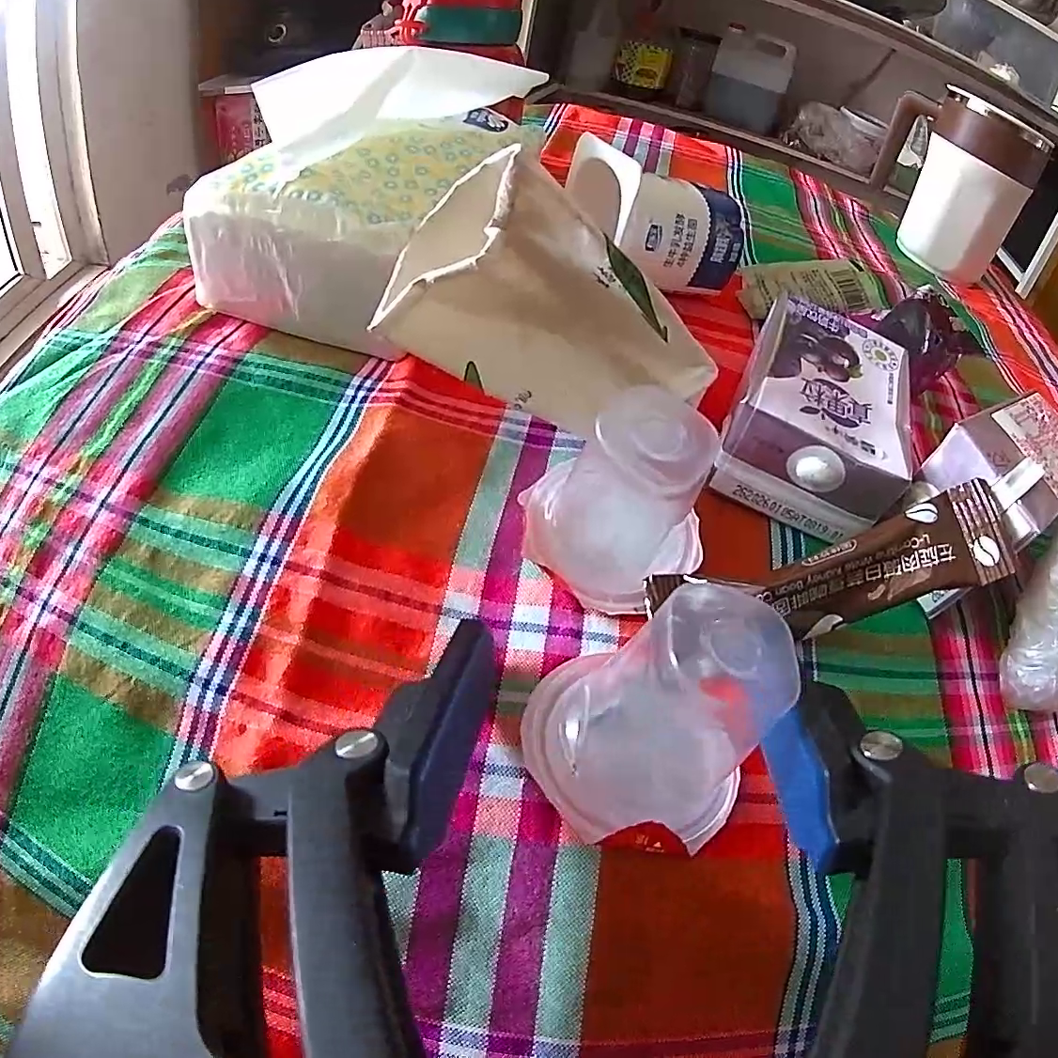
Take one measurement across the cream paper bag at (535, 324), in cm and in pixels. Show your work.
True size ≈ 5.0 cm
Endpoints: (467, 380), (622, 254)
Apparent size = sqrt((622 - 467)^2 + (380 - 254)^2) = 200 px
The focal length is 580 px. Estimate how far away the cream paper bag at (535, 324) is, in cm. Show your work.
Distance = focal length * true size / apparent size = 580 * 5.0 / 200 = 14.5 cm
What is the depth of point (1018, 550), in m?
0.121
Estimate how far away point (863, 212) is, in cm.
38.1
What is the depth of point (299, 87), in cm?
15.2
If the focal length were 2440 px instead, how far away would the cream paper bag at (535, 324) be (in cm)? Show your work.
Distance = focal length * true size / apparent size = 2440 * 5.0 / 200 = 61.0 cm
